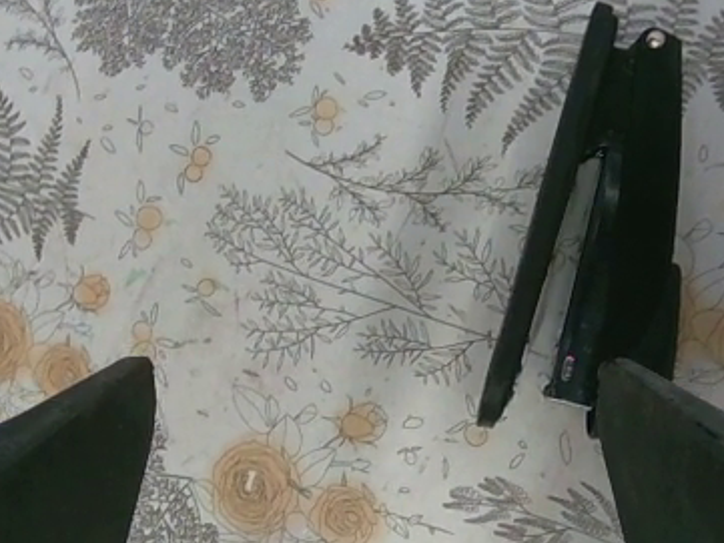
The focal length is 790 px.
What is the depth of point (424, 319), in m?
0.32
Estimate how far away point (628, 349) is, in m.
0.27
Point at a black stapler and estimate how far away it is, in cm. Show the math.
Location: (622, 111)
Edges: (571, 402), (674, 36)
Span in the image = √((674 − 571)² + (402 − 36)²) = 380 px
Physical span ≈ 13.5 cm
Distance from the camera = focal length × physical span / span in the image = 790 × 13.5 / 380 = 28.1 cm
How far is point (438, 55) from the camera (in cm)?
32.6
